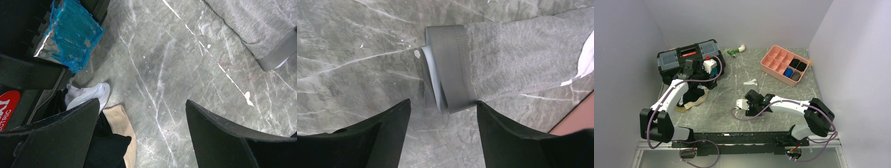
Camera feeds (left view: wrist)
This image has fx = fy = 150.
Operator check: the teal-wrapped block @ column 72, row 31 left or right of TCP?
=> left
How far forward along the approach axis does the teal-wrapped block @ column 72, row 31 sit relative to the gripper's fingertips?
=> approximately 6.0 centimetres
